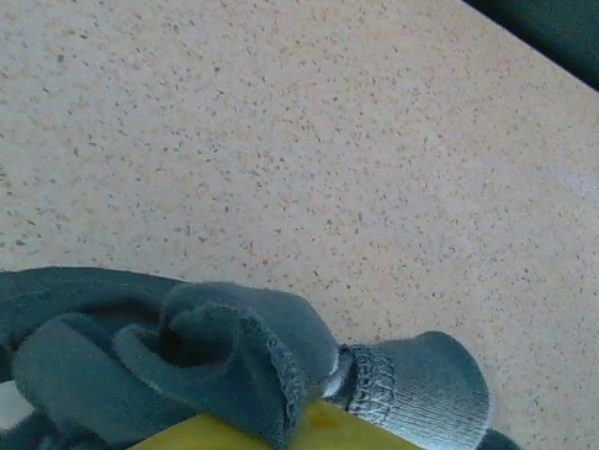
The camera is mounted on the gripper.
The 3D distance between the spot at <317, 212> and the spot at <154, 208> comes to 10.8 centimeters.
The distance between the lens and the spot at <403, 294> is 33.7 centimeters.
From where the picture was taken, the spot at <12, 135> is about 24.1 centimeters away.
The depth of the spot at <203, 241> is 27.6 centimeters.
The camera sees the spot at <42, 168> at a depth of 24.4 centimeters.
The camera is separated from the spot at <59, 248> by 23.6 centimeters.
